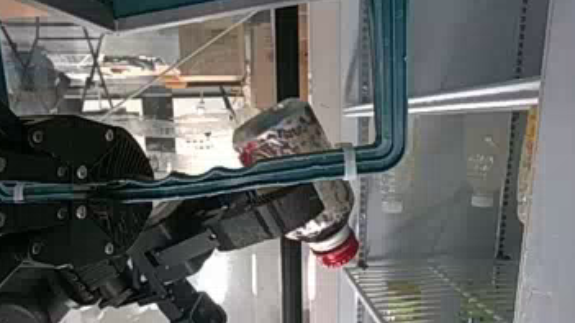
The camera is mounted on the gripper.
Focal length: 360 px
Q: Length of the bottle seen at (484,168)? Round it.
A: Estimated 12 cm.
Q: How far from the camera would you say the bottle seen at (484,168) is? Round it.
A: 55 cm or so.
